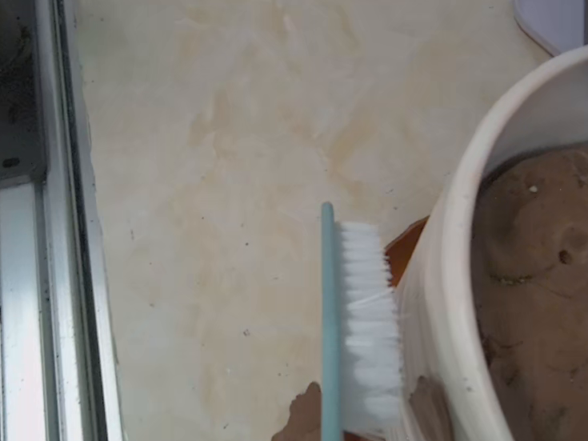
Where along the depth axis is the point at column 87, row 260, counting from the camera?

13.5in

camera to the point at column 177, row 370 distance pls

12.4in

Say the depth of the point at column 60, row 138.

14.5in

Can you tell me whether the point at column 566, row 275 or the point at column 229, row 62 is closer to the camera?

The point at column 566, row 275

Between the point at column 59, row 314 and the point at column 430, row 85, which is nearer the lens?

The point at column 59, row 314

If I drew a straight line from the point at column 566, row 275 to the point at column 177, row 370, how long would it be?

8.3in

